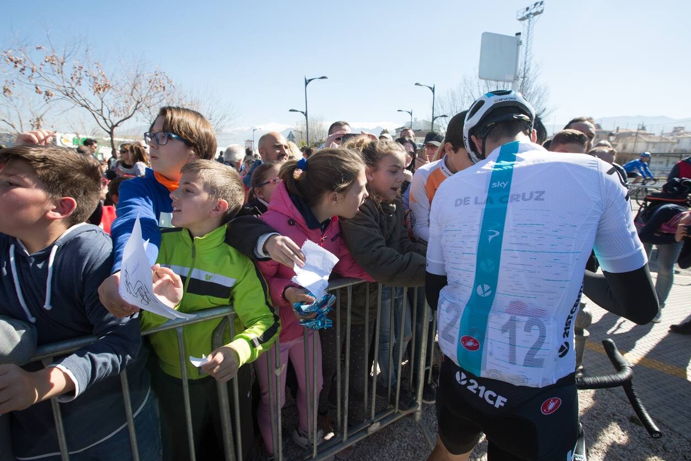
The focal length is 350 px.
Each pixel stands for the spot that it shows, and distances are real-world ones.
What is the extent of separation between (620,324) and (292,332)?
176 inches

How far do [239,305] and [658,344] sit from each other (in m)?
4.74

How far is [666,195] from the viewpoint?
4991mm

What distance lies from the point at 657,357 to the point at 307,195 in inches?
164

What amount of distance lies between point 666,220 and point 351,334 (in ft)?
11.4

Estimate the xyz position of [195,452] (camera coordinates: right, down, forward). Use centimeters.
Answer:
(-82, 122, 190)

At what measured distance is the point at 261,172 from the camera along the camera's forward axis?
3.08 m

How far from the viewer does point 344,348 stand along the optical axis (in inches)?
102

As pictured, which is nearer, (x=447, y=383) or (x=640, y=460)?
(x=447, y=383)

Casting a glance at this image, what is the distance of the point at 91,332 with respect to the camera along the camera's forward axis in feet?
4.64

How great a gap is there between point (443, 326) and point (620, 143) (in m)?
42.5

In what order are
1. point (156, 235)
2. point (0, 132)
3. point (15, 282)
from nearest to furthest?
point (15, 282), point (156, 235), point (0, 132)

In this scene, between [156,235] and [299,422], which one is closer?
[156,235]

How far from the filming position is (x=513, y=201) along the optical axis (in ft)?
4.34

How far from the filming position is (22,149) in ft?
4.25

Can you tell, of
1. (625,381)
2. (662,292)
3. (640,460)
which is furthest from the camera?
(662,292)

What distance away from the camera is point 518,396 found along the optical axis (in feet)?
4.61

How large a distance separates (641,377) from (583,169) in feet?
10.8

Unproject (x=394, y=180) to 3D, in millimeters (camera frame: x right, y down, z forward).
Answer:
(347, -356, 2529)

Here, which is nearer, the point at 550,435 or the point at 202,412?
the point at 550,435

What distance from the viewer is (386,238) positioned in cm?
241

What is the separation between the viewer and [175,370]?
1.74 metres

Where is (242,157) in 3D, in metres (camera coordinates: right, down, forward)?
(-2.38, -1.67, 8.01)
